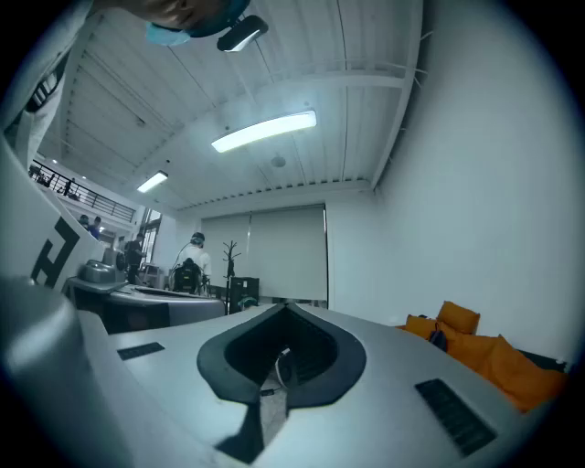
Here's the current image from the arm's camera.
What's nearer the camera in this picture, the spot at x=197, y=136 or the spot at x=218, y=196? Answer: the spot at x=197, y=136
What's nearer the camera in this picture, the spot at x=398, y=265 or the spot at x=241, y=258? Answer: the spot at x=398, y=265
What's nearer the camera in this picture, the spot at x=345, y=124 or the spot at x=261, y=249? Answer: the spot at x=345, y=124
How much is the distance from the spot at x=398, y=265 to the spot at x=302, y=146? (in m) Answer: approx. 2.26 meters
